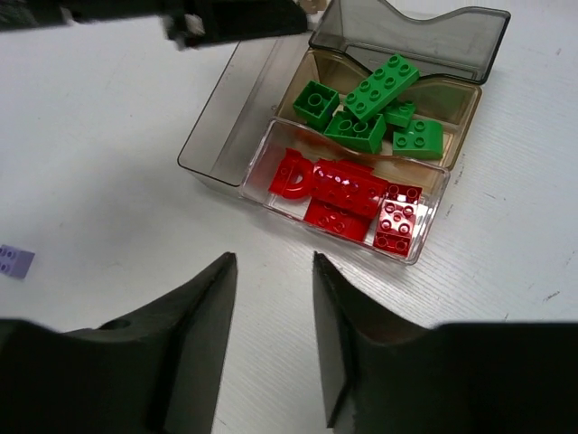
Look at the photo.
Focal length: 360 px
> After rotating the picture half a turn, is the lilac lego near <14, 259> on the left or right of the green four-stud lego near <316, 104>?
right
> Which would a vertical shutter slit moving right-to-left across the frame expose first, the green four-stud lego near <316, 104> or the lilac lego near <14, 259>?
the green four-stud lego
> If the image is read out row by row starting from the top, is the green four-stud lego near <316, 104> reached before the lilac lego near <14, 259>?
yes
